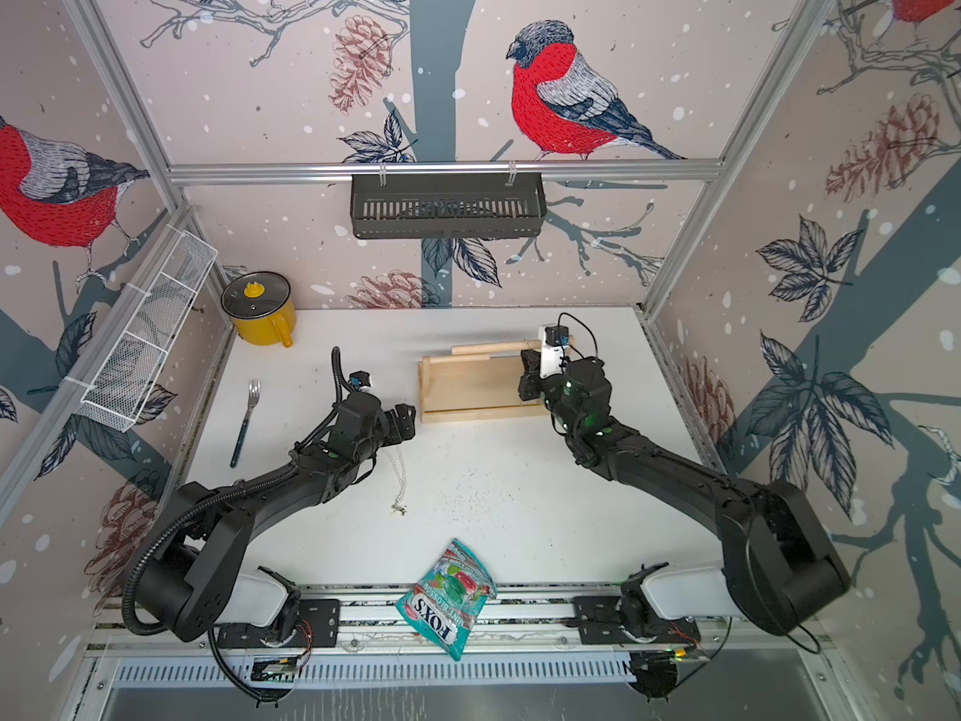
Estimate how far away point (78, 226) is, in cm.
73.9
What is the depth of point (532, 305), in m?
1.262
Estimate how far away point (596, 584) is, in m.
0.807
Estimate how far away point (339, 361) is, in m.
0.762
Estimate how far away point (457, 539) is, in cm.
83.4
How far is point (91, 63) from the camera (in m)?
0.756
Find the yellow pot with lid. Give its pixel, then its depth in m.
(261, 307), 1.083 m
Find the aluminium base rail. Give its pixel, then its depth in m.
(370, 618), 0.762 m
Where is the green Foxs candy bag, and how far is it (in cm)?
(444, 607), 72.7 cm
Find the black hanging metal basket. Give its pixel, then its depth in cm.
(409, 205), 107.7 cm
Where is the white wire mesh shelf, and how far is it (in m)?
(119, 390), 0.801 m
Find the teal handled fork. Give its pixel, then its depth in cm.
(254, 385), 105.5 cm
